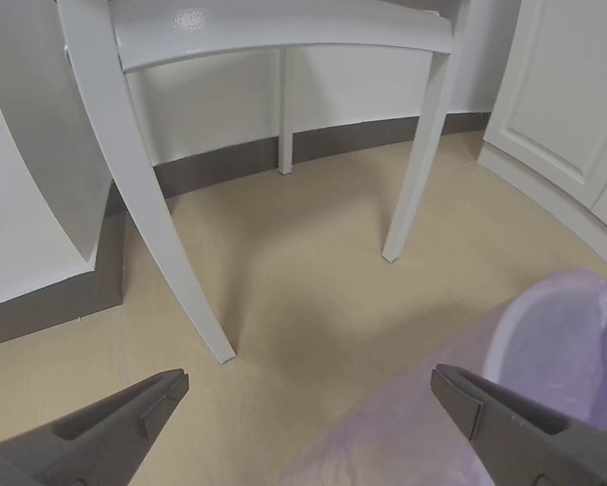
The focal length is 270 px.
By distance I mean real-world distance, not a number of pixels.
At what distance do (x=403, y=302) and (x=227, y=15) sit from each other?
0.431 metres

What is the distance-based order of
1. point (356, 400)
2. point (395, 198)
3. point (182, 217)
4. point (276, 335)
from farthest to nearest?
point (395, 198), point (182, 217), point (276, 335), point (356, 400)

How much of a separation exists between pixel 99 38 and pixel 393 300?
0.460 meters

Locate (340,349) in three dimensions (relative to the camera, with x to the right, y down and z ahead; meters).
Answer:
(0.053, 0.153, 0.364)

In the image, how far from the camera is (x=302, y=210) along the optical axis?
58.4 centimetres

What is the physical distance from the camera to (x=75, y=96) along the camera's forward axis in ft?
1.229

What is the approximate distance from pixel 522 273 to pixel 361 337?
1.281 feet

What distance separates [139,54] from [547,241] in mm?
823

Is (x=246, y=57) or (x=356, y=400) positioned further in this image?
(x=246, y=57)

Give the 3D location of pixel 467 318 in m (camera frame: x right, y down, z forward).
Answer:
(0.274, 0.127, 0.394)

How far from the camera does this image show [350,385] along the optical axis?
0.327 metres

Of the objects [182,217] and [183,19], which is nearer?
[183,19]

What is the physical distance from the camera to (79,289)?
0.341 m

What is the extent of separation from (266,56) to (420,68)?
1.659ft

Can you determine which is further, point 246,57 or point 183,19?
point 246,57

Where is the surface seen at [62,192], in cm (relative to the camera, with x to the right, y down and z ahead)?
(-34.7, -7.3, 29.9)

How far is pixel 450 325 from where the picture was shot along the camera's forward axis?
0.387 m

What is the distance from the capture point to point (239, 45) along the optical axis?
13.1 centimetres

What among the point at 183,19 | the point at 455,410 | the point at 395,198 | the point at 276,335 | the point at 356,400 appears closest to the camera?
the point at 455,410

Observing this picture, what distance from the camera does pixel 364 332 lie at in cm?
38.2

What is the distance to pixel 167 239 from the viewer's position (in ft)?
0.601

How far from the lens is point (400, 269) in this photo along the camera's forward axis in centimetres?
46.9

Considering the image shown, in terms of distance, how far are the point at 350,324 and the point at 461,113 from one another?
1.011 metres
